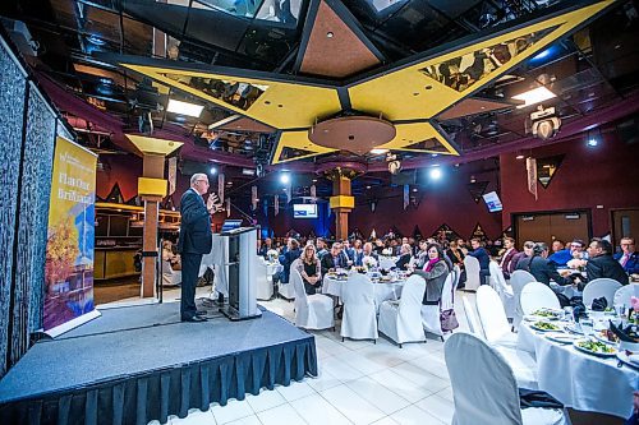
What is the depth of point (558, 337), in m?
2.162
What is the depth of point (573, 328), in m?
2.382
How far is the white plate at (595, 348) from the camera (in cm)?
187.7
